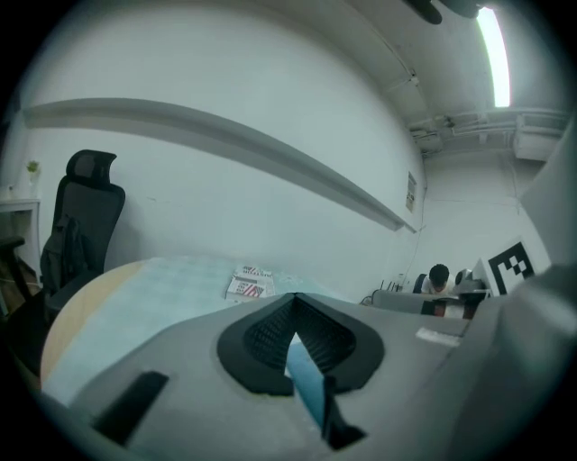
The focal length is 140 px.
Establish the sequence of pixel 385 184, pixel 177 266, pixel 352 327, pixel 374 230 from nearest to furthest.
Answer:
1. pixel 352 327
2. pixel 177 266
3. pixel 385 184
4. pixel 374 230

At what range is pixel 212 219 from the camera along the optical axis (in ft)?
2.465

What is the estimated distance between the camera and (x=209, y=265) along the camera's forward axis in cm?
60.7

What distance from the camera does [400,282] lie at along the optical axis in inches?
81.43

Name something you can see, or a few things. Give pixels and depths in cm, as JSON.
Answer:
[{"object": "book", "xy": [250, 282], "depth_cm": 51.3}]

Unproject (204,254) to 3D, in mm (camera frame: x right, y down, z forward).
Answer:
(-534, 156, 743)

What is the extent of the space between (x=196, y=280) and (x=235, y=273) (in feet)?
0.534

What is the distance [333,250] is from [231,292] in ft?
3.220

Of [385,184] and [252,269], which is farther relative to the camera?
[385,184]

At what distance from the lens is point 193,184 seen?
2.231 ft

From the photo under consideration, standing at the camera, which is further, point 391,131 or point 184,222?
point 391,131

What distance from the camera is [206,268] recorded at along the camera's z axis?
566mm

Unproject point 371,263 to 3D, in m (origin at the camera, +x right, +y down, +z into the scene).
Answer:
(1.015, 0.435, 1.543)

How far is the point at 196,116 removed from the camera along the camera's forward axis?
0.547 m

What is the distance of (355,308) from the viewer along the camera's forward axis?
0.077 metres

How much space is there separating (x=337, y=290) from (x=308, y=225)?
2.593ft

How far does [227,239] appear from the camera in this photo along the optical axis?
2.629 ft

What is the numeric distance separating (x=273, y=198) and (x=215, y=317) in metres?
0.883
